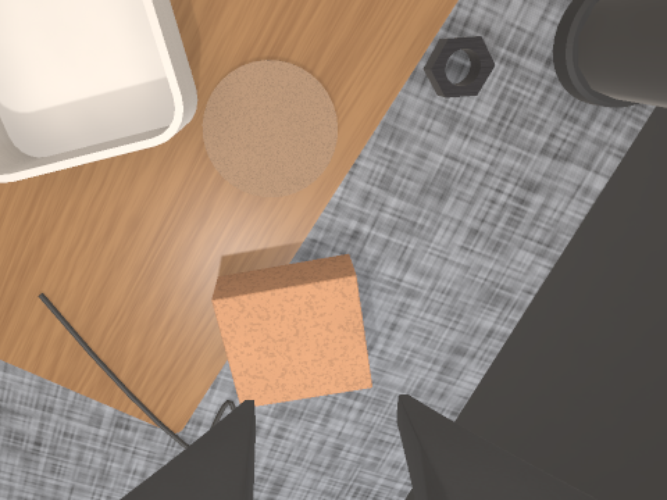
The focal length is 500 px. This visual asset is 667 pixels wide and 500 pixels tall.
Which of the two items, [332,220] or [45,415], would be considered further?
[45,415]

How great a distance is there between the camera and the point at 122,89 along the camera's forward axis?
34.7 centimetres

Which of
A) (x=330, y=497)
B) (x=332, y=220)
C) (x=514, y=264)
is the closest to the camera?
(x=332, y=220)

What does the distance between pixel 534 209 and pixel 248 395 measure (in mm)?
279

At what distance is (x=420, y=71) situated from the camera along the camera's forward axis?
36.9cm

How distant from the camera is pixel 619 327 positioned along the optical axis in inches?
47.75

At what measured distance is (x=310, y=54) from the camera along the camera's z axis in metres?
0.355

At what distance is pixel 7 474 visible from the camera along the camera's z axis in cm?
47.0

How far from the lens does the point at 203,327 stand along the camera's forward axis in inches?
16.90

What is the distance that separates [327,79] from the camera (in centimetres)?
36.3

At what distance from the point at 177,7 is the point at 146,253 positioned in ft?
0.613

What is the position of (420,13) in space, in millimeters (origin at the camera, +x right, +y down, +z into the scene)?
(60, -165, 353)

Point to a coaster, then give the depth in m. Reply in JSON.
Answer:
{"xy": [270, 128], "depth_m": 0.368}

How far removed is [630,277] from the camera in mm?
1164

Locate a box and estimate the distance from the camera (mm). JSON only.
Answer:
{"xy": [293, 331], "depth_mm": 389}

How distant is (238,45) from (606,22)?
23.7 centimetres

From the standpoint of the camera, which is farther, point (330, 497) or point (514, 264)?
point (330, 497)

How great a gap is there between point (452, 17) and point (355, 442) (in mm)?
383

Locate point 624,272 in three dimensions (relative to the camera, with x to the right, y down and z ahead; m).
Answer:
(0.637, 0.050, 1.159)

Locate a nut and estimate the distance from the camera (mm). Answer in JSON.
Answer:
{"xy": [475, 67], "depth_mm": 361}
